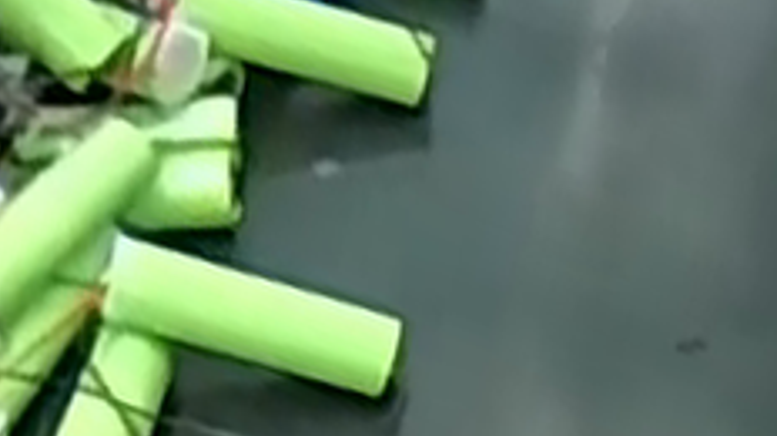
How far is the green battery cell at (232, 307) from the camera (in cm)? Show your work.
Edge pixels: (100, 277), (397, 364)
Actual span ≈ 5.3 cm
Span in pixels = √((397 - 100)² + (364 - 277)²) = 309 px
Focal length ≈ 2220 px
Distance from the camera = focal length · actual span / span in pixels = 2220 · 5.3 / 309 = 38.1 cm
